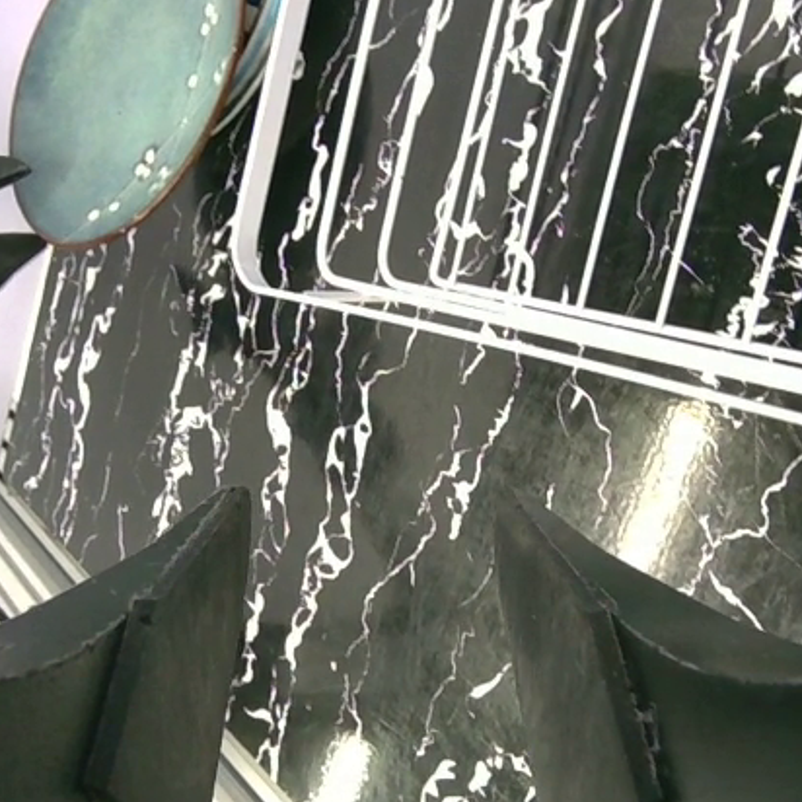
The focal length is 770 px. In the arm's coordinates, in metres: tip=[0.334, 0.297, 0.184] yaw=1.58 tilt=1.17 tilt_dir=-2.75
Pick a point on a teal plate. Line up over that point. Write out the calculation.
Teal plate: pixel (131, 57)
Going straight down, the gripper lands at: (690, 509)
Gap right in the image ≈ -0.303 m
Gap up in the image ≈ 0.285 m
Image right, in the arm's axes = (cos(yaw), sin(yaw)) = (cos(1.58), sin(1.58)) = (-0.009, 1.000)
Image up, in the arm's axes = (-sin(yaw), cos(yaw)) = (-1.000, -0.009)
Move = gap right * image right + gap up * image up = -0.303 * (-0.009, 1.000) + 0.285 * (-1.000, -0.009) = (-0.282, -0.306) m
Goal = tip + move = (0.334, 0.297) + (-0.282, -0.306) = (0.052, -0.009) m
Distance to move = sqrt((-0.282)^2 + (-0.306)^2) = 0.416 m
Lined up already (within 0.02 m)? 0.416 >= 0.02, so no
